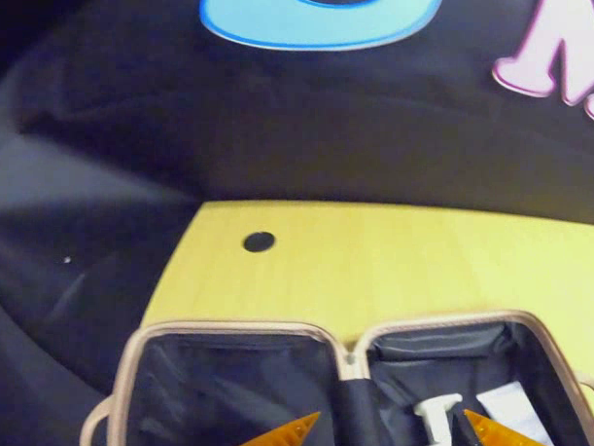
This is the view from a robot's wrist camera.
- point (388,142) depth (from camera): 43.9cm
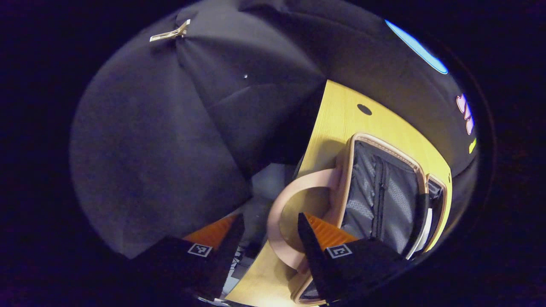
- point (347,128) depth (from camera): 32.0cm
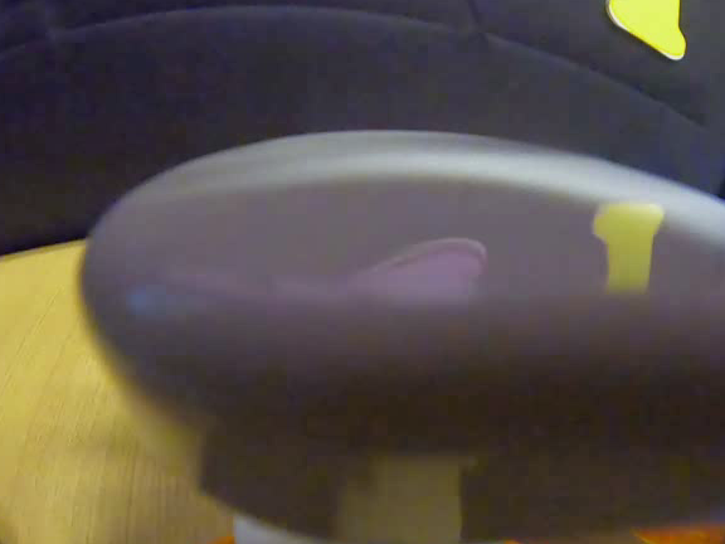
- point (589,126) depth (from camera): 37.2cm
